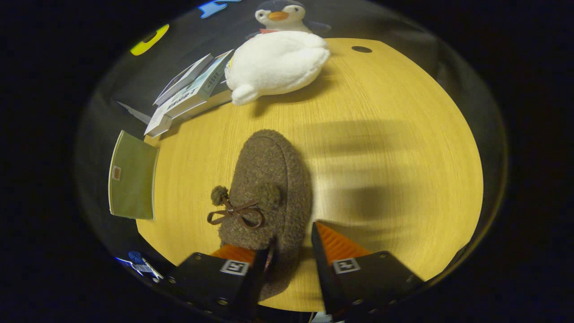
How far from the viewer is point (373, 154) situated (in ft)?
0.55

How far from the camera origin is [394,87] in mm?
183

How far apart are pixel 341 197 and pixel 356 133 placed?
0.10m

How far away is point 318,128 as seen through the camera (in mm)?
199

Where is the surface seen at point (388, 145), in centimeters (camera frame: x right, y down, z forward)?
(12.9, -3.4, 16.6)

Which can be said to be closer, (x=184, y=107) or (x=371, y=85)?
(x=371, y=85)

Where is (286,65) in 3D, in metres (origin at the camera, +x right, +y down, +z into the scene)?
(-0.007, -0.146, 0.141)

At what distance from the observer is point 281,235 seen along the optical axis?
11.6 centimetres

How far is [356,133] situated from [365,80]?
140 millimetres

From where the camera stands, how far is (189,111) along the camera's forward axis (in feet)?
0.85

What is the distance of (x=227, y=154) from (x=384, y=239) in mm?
274

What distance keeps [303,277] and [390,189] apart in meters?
0.17

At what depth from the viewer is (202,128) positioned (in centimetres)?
27.0

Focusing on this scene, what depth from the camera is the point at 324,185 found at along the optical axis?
17.5 centimetres

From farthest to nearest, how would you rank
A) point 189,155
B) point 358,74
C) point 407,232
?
point 189,155, point 358,74, point 407,232

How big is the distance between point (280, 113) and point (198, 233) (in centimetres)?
28.6

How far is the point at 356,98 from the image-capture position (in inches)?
7.72

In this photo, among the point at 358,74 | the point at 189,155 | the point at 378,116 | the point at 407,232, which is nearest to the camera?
the point at 407,232

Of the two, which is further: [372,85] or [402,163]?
[372,85]

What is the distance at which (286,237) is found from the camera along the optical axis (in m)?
0.12

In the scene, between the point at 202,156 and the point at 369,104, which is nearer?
the point at 369,104

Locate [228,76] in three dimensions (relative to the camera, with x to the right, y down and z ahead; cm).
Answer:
(-10.2, -16.5, 17.4)

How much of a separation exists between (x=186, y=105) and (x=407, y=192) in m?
0.42
